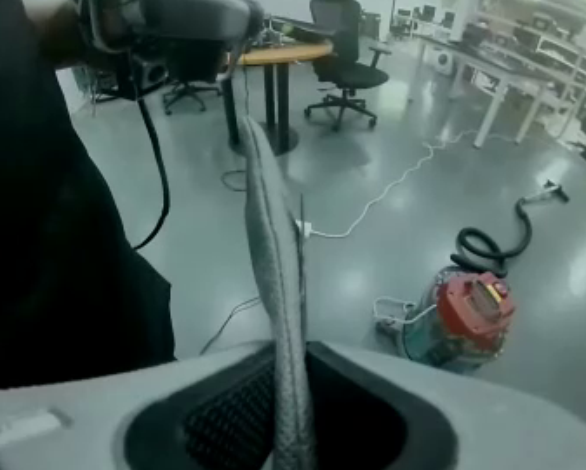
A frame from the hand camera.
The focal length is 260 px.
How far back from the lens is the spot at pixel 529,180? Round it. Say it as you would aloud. One hundred seventy-one centimetres
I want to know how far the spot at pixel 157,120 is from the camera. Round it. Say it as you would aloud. Two hundred twenty-two centimetres
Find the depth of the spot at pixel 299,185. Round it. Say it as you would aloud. One hundred sixty-one centimetres
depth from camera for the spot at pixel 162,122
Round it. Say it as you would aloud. Two hundred twenty centimetres
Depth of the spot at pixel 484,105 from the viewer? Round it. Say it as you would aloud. Two hundred seventy-five centimetres
